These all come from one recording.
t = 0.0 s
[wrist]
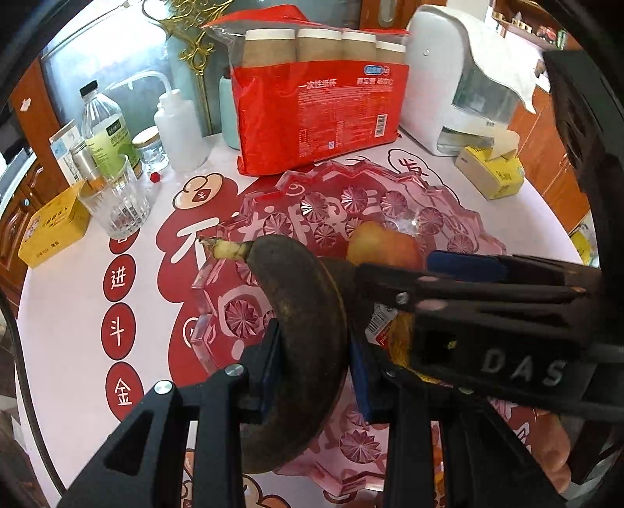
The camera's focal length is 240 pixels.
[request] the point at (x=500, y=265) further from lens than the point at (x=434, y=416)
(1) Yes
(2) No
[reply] 1
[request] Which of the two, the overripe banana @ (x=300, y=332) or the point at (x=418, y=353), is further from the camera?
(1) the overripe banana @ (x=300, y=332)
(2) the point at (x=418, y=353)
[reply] 1
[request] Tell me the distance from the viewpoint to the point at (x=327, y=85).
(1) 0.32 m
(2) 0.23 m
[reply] 2
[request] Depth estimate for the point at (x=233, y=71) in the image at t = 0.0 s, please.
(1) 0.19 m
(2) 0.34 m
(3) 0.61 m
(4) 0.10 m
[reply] 1
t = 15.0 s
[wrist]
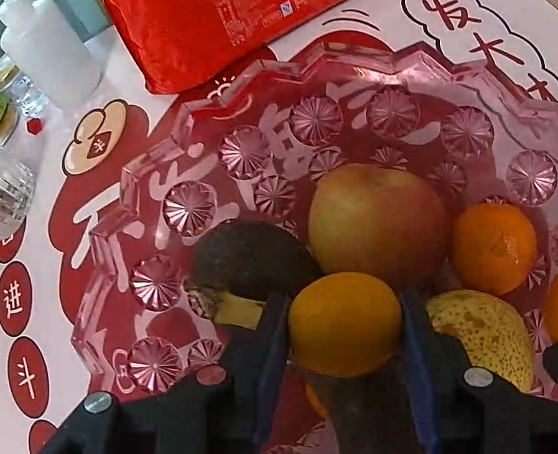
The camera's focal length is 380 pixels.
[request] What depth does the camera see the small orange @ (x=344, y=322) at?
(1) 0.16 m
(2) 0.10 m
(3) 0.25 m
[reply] 2
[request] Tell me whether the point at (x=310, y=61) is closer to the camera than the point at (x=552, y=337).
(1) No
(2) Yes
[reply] 1
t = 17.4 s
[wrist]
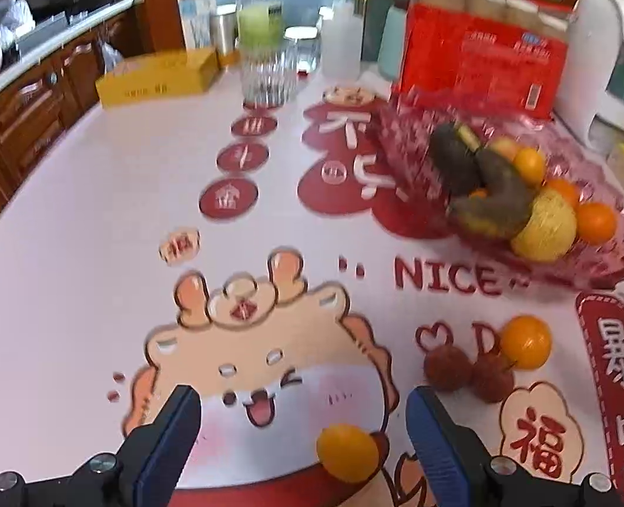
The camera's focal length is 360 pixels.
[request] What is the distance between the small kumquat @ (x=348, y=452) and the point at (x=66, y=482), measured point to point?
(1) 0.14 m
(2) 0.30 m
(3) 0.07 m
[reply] 1
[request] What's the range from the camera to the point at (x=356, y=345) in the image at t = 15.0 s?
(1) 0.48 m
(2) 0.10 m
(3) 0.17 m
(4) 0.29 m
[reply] 2
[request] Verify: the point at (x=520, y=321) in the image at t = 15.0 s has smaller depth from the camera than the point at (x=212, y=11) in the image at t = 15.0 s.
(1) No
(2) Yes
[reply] 2
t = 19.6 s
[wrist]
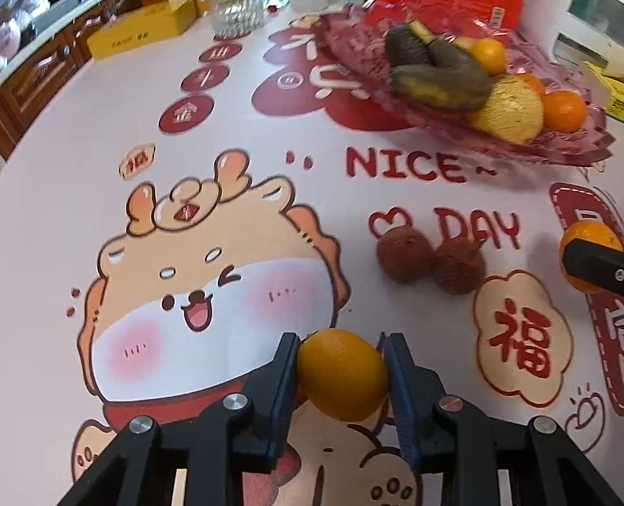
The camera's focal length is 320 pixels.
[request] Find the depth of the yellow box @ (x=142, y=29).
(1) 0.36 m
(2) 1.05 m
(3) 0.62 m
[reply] 1
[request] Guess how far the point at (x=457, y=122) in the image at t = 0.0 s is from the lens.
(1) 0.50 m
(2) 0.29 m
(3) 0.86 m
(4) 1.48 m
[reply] 2
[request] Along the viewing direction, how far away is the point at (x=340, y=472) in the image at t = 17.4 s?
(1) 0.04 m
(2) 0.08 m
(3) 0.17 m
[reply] 3
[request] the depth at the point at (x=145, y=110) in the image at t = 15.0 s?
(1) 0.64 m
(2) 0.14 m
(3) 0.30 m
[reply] 3
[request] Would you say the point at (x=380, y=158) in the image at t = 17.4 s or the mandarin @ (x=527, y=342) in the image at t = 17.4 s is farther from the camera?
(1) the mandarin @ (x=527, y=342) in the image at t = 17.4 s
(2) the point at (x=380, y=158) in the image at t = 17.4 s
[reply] 2
